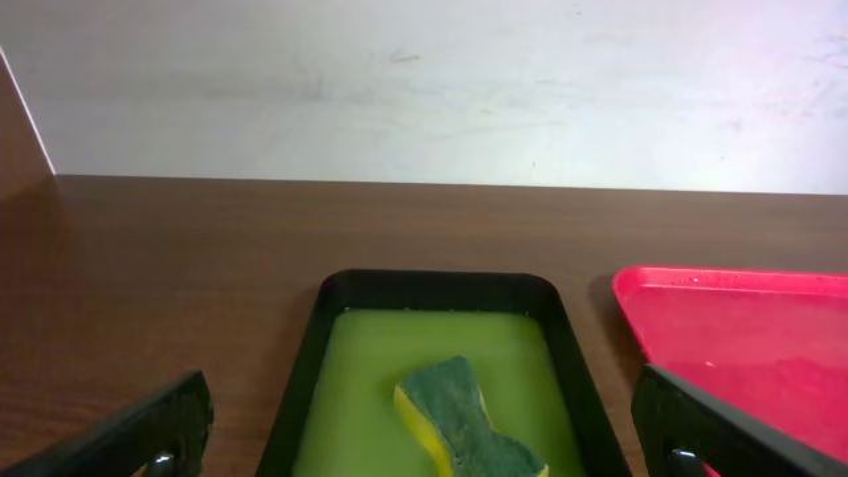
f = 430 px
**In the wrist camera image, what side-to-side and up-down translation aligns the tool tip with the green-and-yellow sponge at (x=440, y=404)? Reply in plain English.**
The move is 0.4 inches right and 5.2 inches down.

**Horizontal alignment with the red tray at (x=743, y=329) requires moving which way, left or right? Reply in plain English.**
That's right.

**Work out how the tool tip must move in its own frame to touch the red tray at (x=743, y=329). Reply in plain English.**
The fingertips will meet the red tray at (x=743, y=329) after a gripper-frame move of 10.8 inches right, 6.3 inches down and 8.9 inches forward.

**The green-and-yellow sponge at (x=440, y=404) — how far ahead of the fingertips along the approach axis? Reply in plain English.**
4.7 inches along the approach axis.

